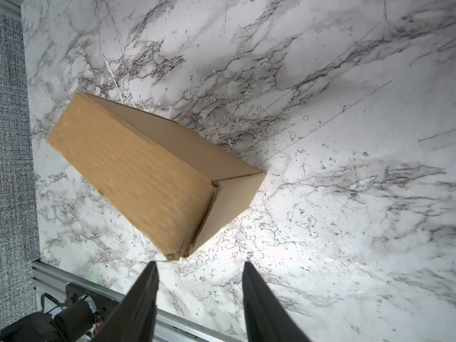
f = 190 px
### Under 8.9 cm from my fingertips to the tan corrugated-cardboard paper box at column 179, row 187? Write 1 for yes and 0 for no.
1

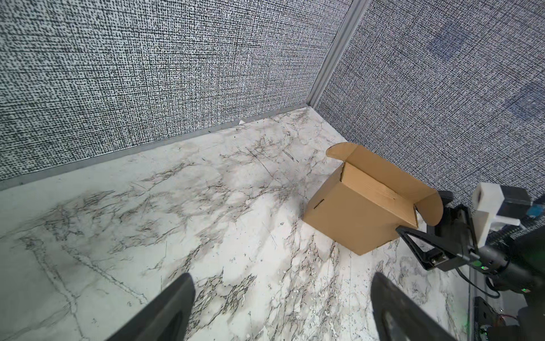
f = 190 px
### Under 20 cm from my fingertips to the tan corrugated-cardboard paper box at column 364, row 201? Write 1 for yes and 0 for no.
0

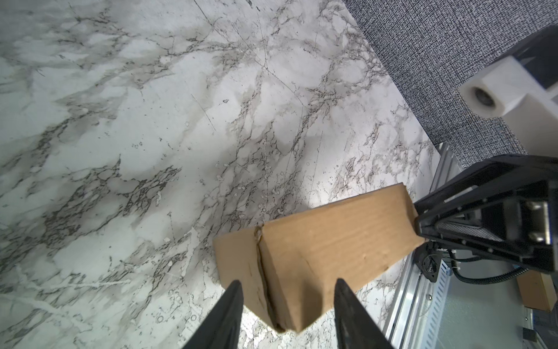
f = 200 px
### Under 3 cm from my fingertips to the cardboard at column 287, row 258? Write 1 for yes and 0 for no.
1

